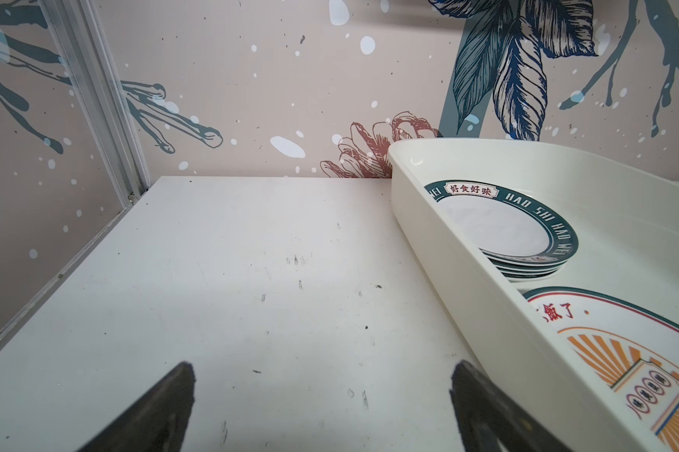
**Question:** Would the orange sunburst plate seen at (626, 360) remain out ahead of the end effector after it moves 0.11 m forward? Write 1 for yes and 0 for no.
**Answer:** 0

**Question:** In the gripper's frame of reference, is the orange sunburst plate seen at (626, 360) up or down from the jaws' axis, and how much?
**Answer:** Down: 0.095 m.

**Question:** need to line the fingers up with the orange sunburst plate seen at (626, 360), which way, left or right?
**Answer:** Right.

